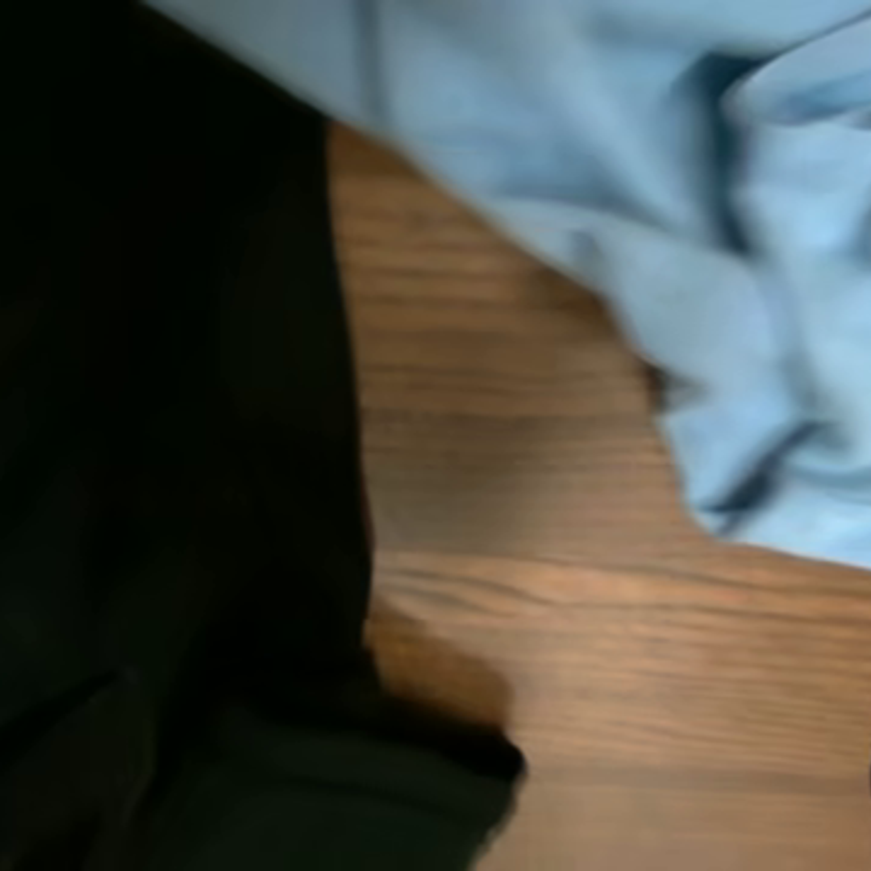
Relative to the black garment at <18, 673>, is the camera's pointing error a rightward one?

yes

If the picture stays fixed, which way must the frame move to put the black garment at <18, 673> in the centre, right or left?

left

